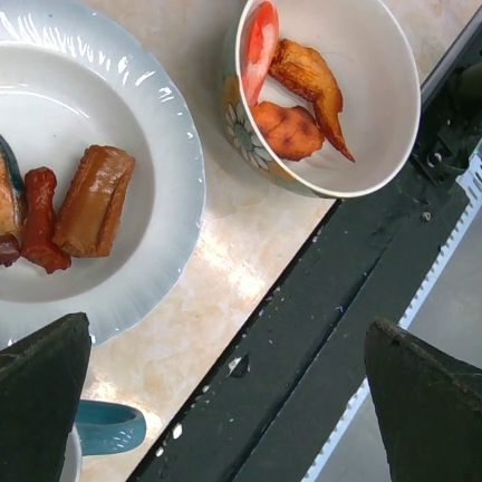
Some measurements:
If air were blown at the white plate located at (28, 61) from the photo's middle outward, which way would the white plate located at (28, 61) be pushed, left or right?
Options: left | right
left
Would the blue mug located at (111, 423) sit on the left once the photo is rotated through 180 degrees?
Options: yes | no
no
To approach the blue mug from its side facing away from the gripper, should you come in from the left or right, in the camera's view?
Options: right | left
left
